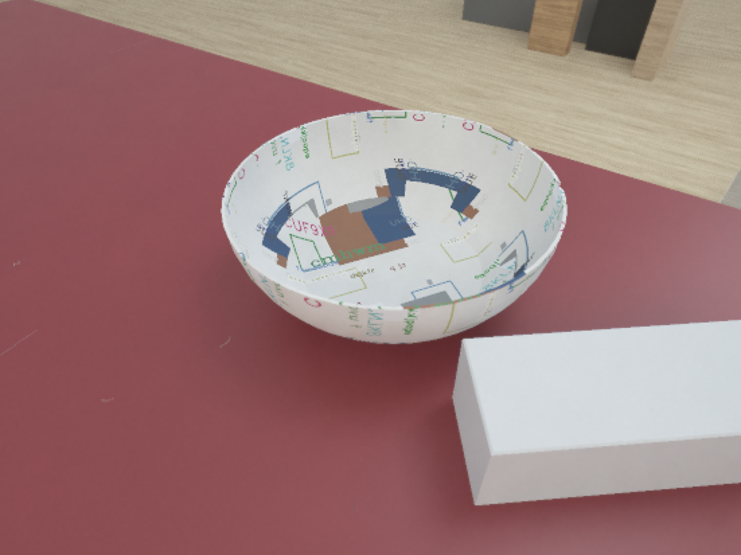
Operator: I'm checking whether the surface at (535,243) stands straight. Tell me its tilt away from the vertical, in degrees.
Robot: 27 degrees
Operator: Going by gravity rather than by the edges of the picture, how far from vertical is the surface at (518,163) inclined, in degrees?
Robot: 10 degrees
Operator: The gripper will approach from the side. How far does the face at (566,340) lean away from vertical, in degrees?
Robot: 90 degrees
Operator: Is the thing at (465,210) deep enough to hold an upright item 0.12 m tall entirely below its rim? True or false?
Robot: false
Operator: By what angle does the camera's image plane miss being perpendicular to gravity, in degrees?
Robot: 46 degrees
